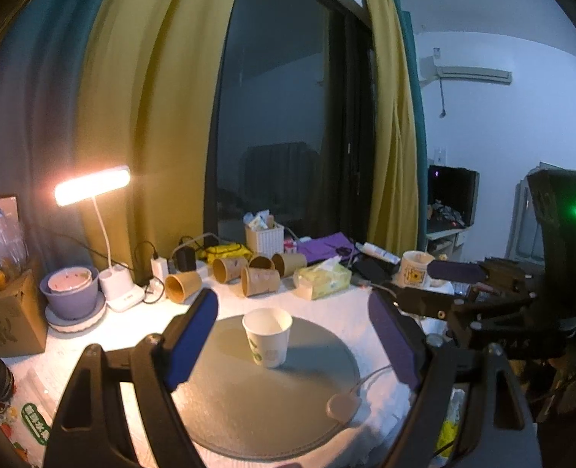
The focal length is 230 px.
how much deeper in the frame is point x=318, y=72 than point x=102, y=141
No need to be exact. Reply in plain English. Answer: Approximately 68 cm.
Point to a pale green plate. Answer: I'd need a view that shows the pale green plate, and this one doesn't.
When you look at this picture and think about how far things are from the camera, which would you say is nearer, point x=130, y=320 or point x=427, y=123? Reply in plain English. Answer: Point x=130, y=320 is in front.
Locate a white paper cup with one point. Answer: x=267, y=338
